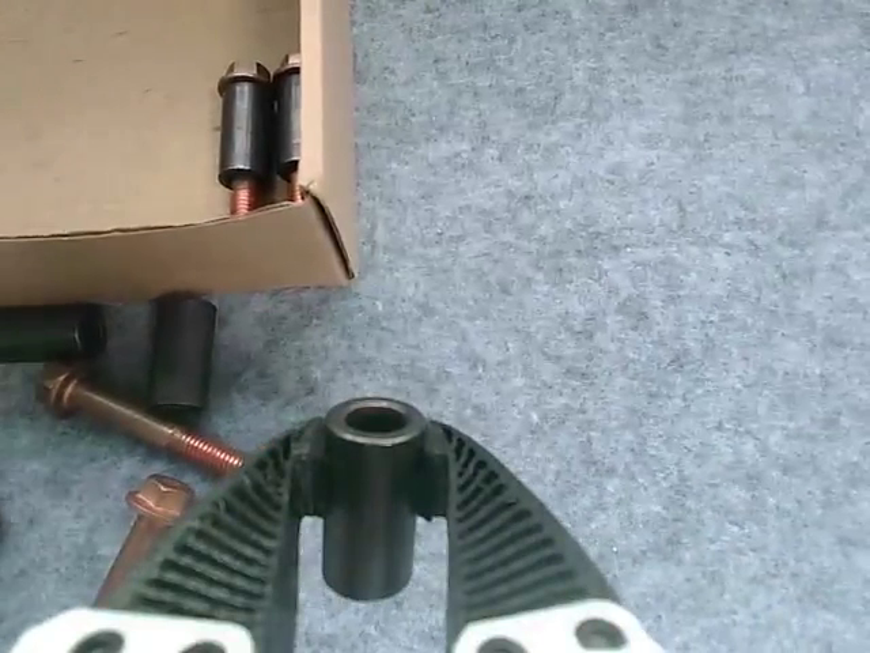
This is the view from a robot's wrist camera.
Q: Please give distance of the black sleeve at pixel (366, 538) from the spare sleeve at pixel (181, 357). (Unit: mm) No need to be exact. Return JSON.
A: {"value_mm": 105}
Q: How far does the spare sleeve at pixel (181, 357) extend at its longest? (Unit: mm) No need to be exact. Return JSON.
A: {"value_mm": 40}
